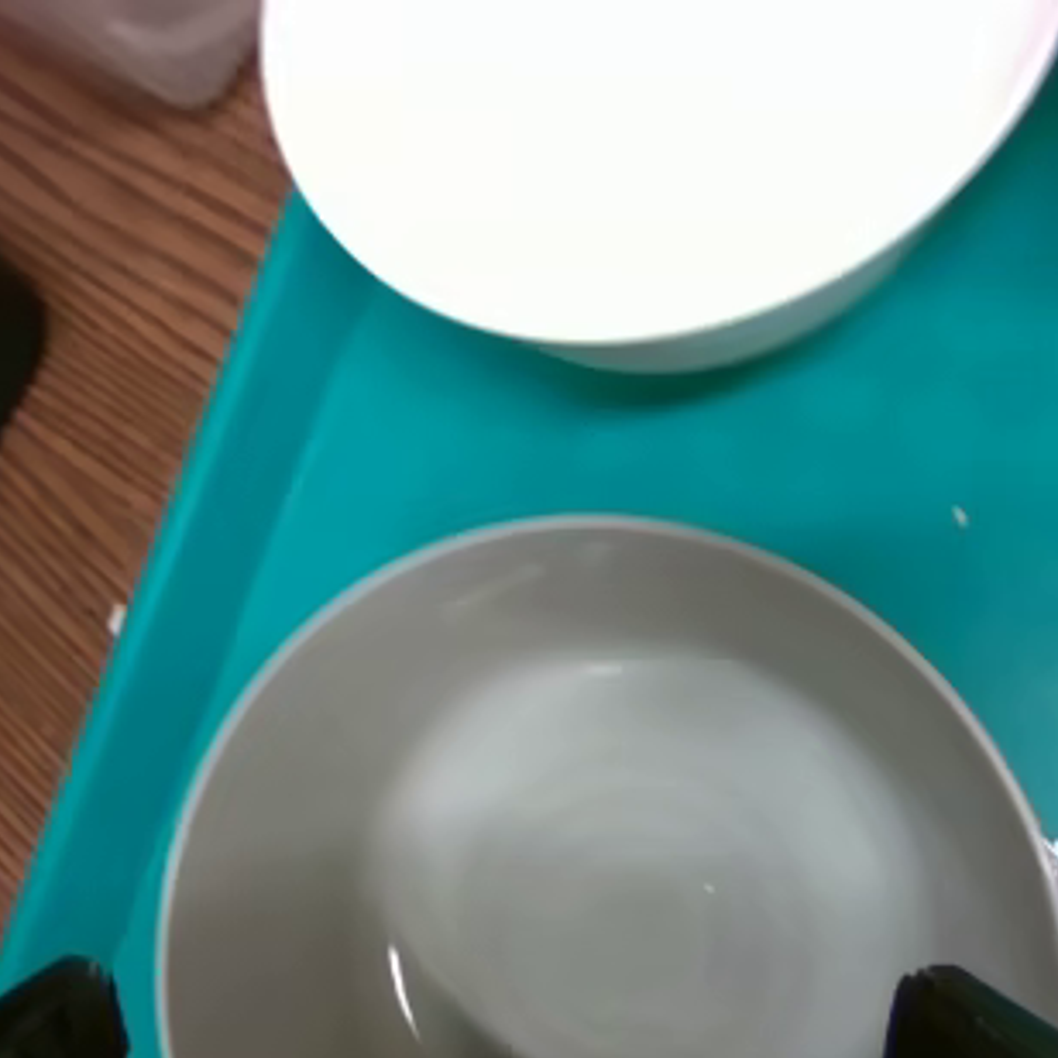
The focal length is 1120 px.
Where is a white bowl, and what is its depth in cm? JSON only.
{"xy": [630, 176], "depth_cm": 16.3}
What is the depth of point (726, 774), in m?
0.176
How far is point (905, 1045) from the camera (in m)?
0.093
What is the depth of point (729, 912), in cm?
17.6
